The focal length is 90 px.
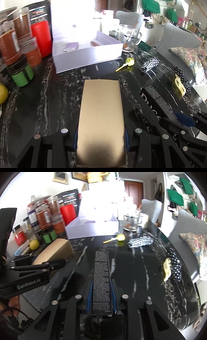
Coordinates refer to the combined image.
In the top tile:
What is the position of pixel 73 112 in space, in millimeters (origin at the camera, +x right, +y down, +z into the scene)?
(-58, 55, 170)

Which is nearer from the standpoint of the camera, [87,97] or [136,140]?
[136,140]

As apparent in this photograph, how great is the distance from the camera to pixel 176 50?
0.39m

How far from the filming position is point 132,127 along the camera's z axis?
0.275 feet

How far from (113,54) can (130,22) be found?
0.64m

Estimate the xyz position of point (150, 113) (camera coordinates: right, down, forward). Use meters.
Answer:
(0.101, 0.061, 0.176)

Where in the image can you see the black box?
(157,105)

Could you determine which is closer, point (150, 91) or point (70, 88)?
point (150, 91)

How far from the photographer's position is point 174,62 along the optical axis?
1.515 feet

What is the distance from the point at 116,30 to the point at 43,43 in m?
0.44

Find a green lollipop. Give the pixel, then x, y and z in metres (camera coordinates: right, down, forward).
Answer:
[126,63], at (0.071, -0.063, 0.282)

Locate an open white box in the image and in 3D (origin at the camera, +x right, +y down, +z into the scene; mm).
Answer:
[85,52], at (-50, -90, 253)

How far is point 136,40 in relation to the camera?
13.59 inches

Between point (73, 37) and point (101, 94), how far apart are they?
40.3cm

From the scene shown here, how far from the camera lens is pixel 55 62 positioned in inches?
9.03

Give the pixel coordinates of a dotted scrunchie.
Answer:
(182,78)

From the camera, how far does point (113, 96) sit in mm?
105

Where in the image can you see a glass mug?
(130, 38)

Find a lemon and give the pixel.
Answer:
(0, 93)

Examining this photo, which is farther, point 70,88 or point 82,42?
point 82,42

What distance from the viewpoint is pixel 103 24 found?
17.37 inches

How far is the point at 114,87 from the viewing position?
0.11 meters

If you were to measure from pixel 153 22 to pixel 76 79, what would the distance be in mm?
2324
